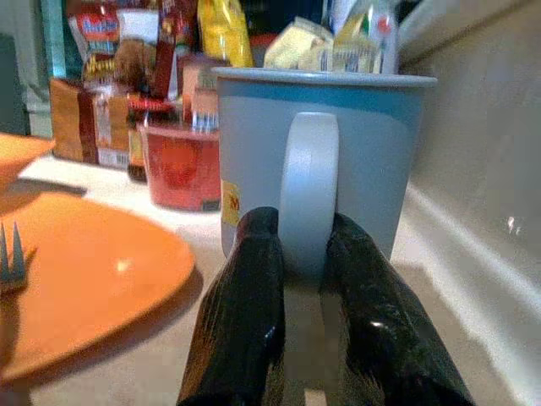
point (x=89, y=310) camera distance:
16.1 centimetres
point (x=382, y=195) camera range:
12.1 centimetres
point (x=318, y=303) depth:
9.1 centimetres
point (x=454, y=35) distance from viewpoint:
33.1 centimetres
depth to point (x=193, y=12):
45.8 centimetres
farther target (point (x=394, y=211), point (x=462, y=224)):
point (x=462, y=224)
